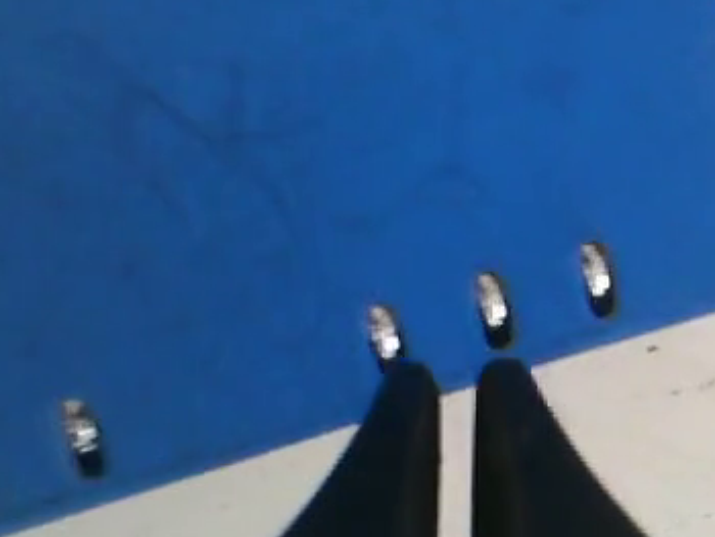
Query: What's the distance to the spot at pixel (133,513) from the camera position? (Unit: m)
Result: Approximately 0.203 m.
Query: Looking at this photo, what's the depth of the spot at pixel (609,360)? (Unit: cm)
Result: Approximately 20.3 cm.
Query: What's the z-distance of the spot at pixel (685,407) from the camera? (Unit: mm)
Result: About 207 mm from the camera.
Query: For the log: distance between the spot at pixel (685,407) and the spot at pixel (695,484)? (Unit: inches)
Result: About 0.7 in, straight-line.
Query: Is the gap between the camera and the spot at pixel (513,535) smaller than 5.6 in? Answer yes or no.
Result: yes
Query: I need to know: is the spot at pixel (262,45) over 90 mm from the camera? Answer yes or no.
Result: yes
